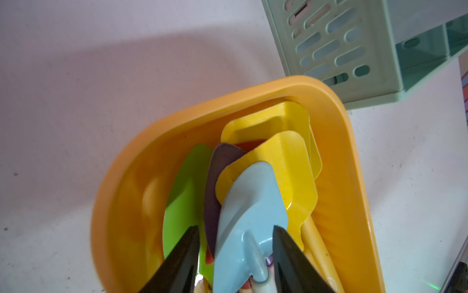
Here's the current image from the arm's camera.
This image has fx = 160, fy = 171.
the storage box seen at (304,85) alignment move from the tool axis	Right by 4.4 cm, up by 7.2 cm
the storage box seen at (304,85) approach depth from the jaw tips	4.7 cm
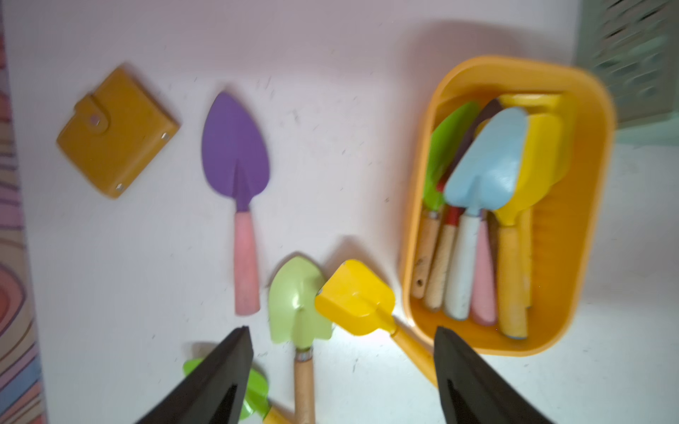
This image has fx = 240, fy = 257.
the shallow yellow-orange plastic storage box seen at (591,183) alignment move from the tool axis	Right by 22.6 cm, up by 1.0 cm
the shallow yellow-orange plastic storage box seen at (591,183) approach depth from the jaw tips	13.7 cm
